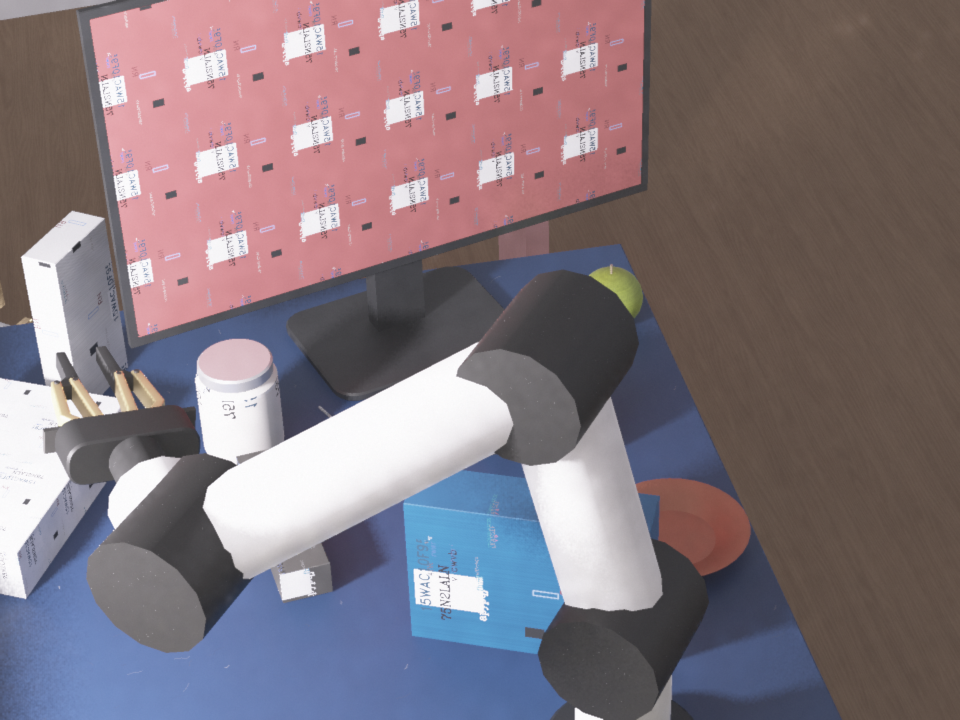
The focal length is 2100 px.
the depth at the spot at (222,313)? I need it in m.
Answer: 2.12
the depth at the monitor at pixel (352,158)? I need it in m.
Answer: 2.09
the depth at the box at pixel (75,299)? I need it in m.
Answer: 2.09
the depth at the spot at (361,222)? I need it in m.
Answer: 2.14
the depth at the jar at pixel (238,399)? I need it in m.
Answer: 2.02
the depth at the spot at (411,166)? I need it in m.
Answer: 2.13
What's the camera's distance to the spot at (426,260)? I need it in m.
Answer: 3.70
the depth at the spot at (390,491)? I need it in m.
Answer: 1.51
